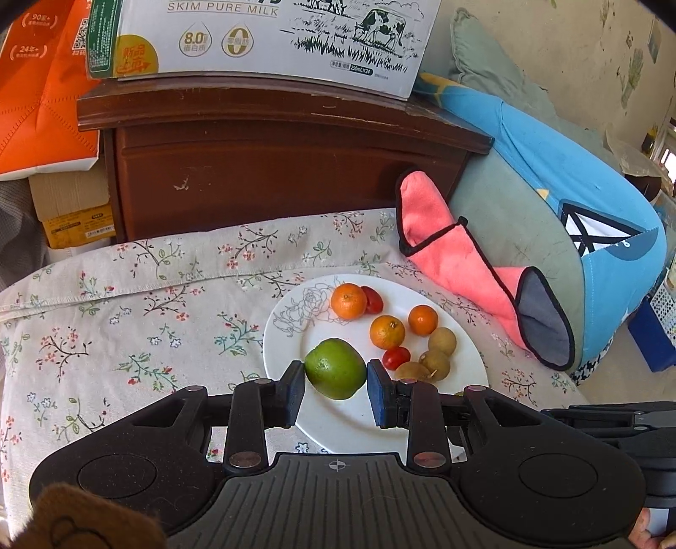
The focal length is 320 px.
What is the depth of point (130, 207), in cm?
24.4
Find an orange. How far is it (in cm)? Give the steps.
Pixel: (388, 332)
Edges: (369, 332), (405, 332)
Size in the image = 405 - 369 = 36 px
Real size: about 3.1 cm
Depth = focal length * real size / size in the image = 320 * 3.1 / 36 = 27.6 cm
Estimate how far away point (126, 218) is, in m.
0.25
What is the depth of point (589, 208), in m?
0.28
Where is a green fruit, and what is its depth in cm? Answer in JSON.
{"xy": [442, 340], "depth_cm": 27.2}
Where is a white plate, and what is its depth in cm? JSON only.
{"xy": [301, 321], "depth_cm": 26.7}
